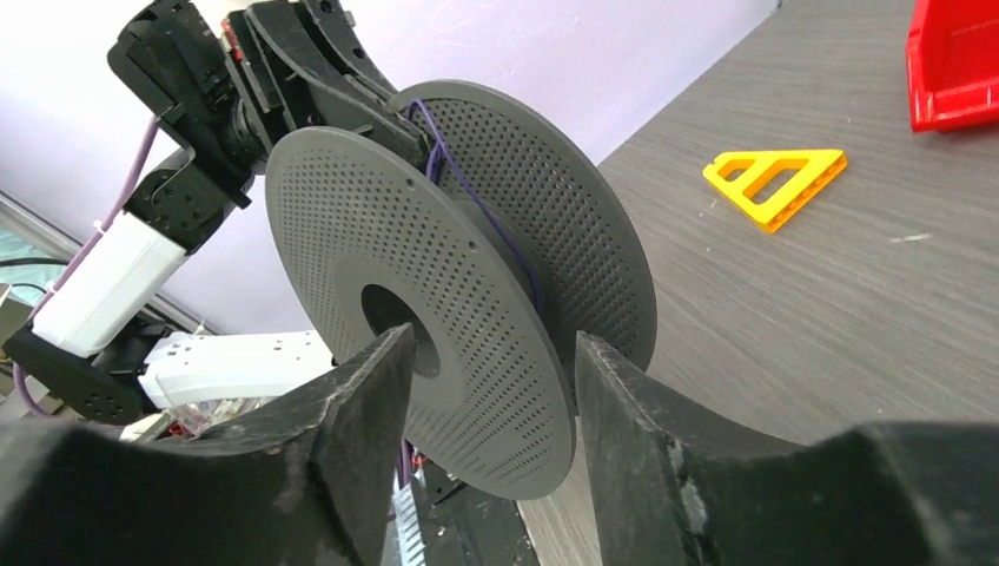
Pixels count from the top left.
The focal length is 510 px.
Sideways adjustment for the grey spool seen at [390, 260] (inches)?
=> left by 1.6
How far forward until the jaws are level with the grey spool seen at [390, 260] (inches)? Just the number.
=> 2.1
